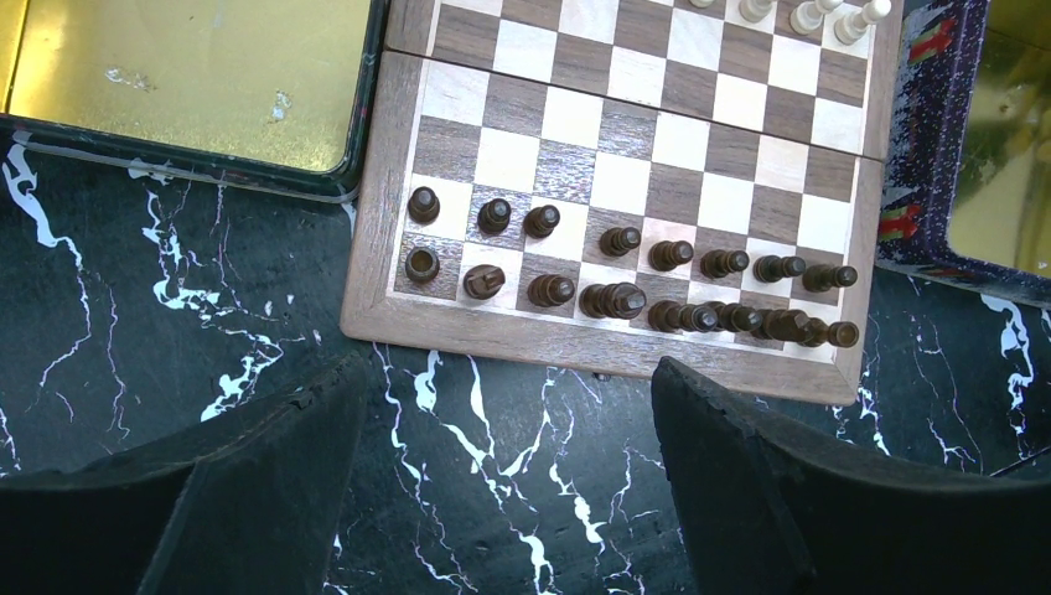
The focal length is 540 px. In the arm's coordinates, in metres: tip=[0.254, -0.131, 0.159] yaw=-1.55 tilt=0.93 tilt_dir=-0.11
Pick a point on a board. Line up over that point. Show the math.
Board: pixel (487, 135)
Spot straight below the gripper: (467, 348)
Error right in the picture ≈ 0.008 m
Error up in the picture ≈ 0.108 m
Picture right, in the arm's axes = (cos(yaw), sin(yaw)) = (cos(-1.55), sin(-1.55)) = (0.021, -1.000)
Picture up, in the arm's axes = (-sin(yaw), cos(yaw)) = (1.000, 0.021)
Move = error right × picture right + error up × picture up = 0.008 × (0.021, -1.000) + 0.108 × (1.000, 0.021) = (0.108, -0.006) m
Goal = tip + move = (0.254, -0.131) + (0.108, -0.006) = (0.362, -0.137) m
Distance to move = √(0.108² + (-0.006)²) = 0.108 m
Lined up before the move (within 0.02 m)? 0.108 ≥ 0.02, so no
